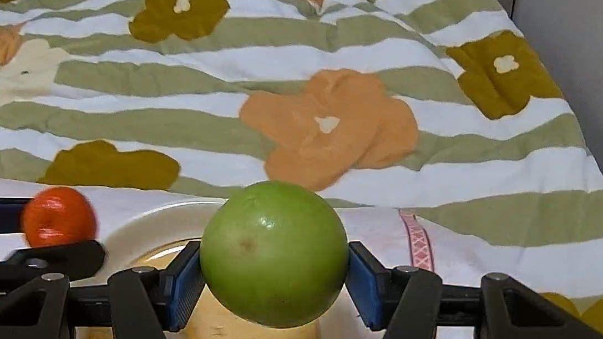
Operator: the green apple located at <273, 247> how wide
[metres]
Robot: 0.04 m
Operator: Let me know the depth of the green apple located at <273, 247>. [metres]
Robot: 0.11 m
